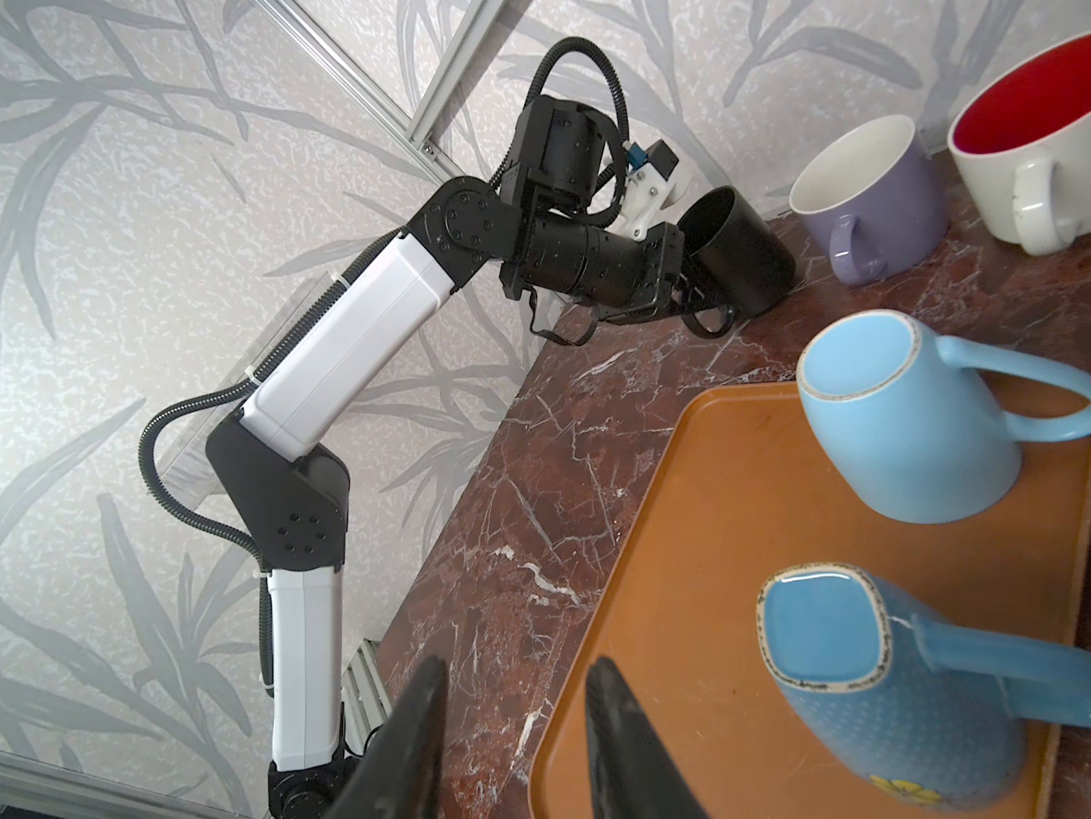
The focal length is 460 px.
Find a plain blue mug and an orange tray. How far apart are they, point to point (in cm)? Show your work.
Plain blue mug: pixel (915, 430), depth ≈ 23.1 cm
Orange tray: pixel (751, 507), depth ≈ 36.3 cm
Difference across the image ≈ 6.3 cm
Depth difference = 36.3 − 23.1 = 13.2 cm
Straight-line distance = √(difference across the image² + depth difference²) = √(6.3² + 13.2²) = 14.6 cm
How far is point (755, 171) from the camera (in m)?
0.562
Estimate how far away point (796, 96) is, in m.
0.477
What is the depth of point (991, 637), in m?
0.173
